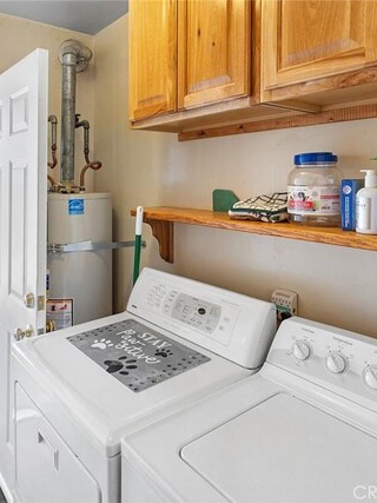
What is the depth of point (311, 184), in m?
1.193
